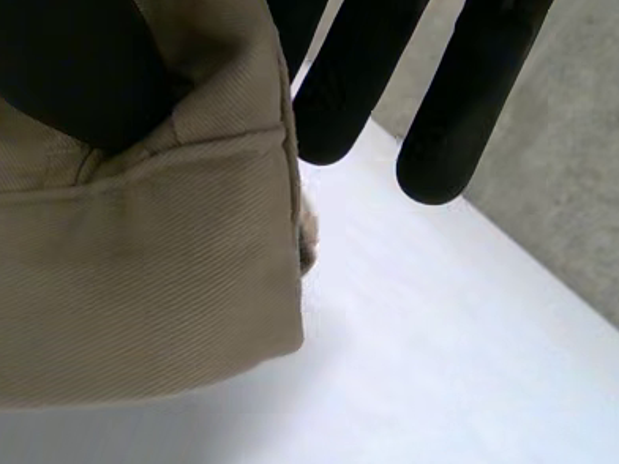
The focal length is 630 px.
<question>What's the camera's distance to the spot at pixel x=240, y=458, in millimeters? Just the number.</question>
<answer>203</answer>
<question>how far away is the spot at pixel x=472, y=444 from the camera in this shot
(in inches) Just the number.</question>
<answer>11.5</answer>
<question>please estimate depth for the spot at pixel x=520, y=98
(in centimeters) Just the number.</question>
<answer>62.9</answer>
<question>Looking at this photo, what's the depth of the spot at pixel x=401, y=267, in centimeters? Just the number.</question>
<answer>40.2</answer>
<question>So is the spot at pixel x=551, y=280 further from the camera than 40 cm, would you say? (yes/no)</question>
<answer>yes</answer>
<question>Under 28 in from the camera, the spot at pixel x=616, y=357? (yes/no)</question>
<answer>yes</answer>
